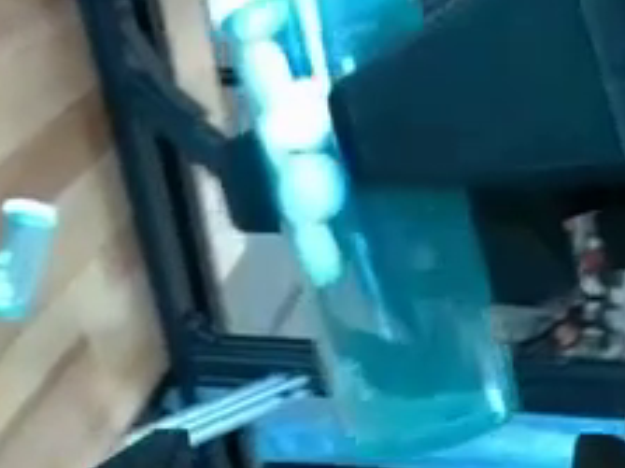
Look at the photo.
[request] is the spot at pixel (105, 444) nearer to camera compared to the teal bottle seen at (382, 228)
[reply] no
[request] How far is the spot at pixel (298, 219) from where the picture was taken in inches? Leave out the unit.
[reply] 5.8
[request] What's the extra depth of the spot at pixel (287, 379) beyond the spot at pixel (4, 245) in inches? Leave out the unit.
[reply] 6.7
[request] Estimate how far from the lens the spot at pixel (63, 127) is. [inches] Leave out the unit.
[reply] 21.9
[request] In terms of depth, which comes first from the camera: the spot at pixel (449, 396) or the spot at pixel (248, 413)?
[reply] spot at pixel (449, 396)
